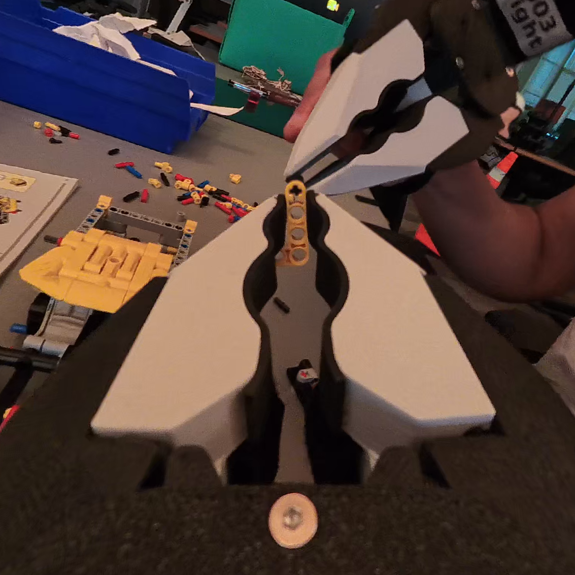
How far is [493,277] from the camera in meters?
0.40

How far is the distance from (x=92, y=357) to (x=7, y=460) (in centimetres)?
1.9

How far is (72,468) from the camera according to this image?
2.51 inches

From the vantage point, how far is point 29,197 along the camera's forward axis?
0.35 metres

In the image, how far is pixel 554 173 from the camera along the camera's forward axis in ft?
11.28

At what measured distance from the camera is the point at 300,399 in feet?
0.89

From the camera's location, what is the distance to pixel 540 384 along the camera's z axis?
0.236 ft

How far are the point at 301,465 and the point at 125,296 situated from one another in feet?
0.43

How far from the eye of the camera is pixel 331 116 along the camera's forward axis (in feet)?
0.53

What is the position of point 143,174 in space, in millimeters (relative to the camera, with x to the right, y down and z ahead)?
(-163, -132, 460)

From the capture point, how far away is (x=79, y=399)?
72 millimetres

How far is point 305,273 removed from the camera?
403mm

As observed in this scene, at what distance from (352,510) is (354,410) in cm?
2.0

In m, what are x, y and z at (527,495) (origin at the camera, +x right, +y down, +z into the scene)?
(0.033, 0.028, 0.059)

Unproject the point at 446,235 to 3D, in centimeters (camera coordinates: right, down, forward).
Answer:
(15.4, -5.2, 38.4)
